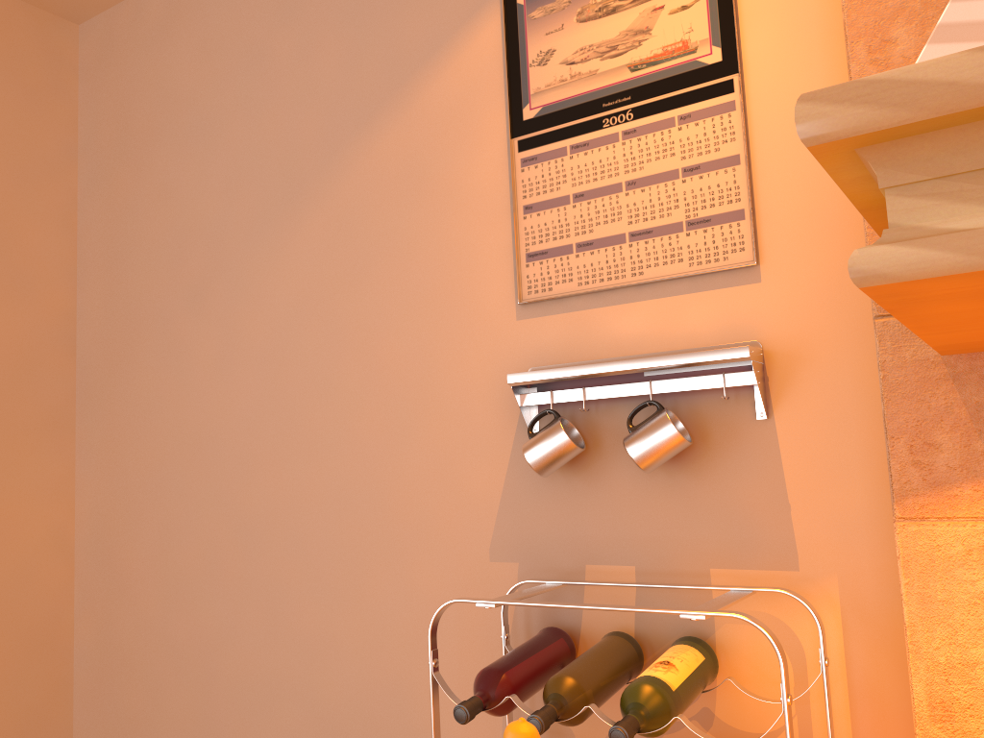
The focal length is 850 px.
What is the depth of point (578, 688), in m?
1.17
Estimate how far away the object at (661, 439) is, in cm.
128.3
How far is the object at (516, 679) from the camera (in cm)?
126.8
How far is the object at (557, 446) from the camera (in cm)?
137.8
